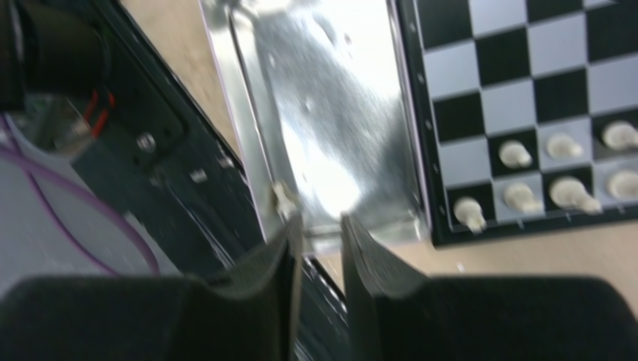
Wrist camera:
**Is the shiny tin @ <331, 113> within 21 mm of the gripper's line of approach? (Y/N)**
N

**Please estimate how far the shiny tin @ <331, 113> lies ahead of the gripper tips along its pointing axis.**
116 mm

